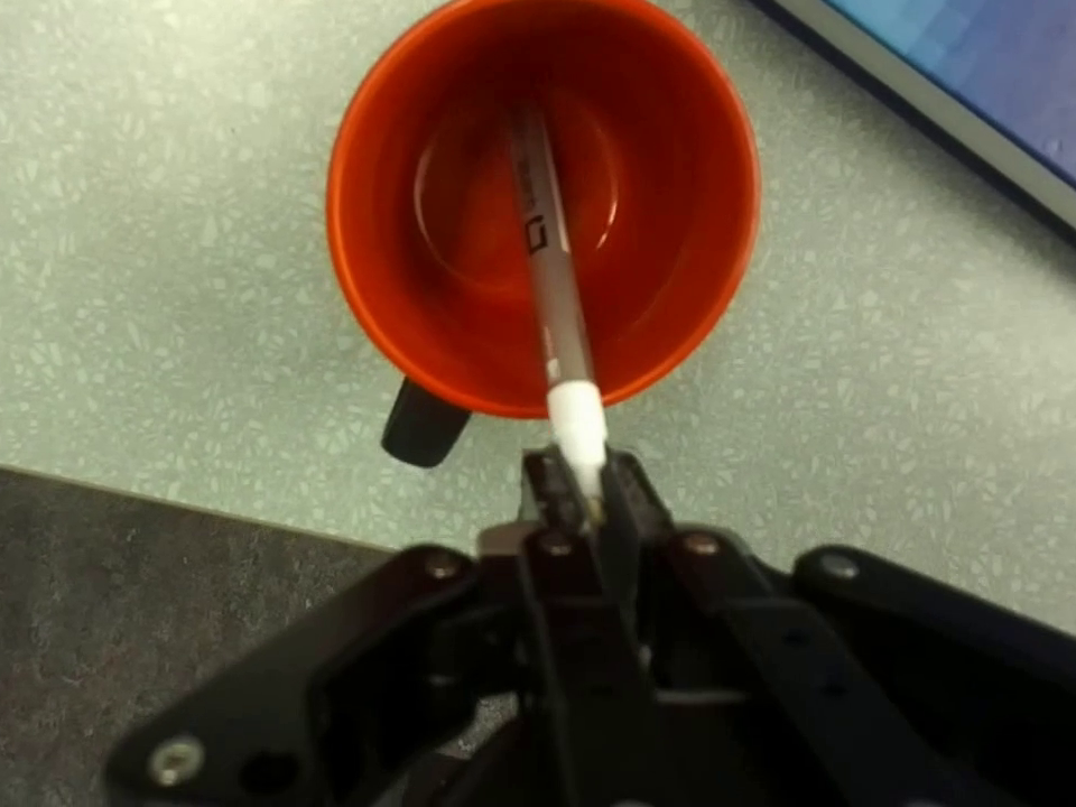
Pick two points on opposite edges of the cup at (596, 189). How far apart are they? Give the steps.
Real size ≈ 8.6 cm
Opposite edges: (334, 263), (754, 145)
Apparent size = √((754 - 334)² + (263 - 145)²) = 436 px
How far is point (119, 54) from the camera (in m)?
0.243
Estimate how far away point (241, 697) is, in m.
0.094
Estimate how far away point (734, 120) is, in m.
0.157
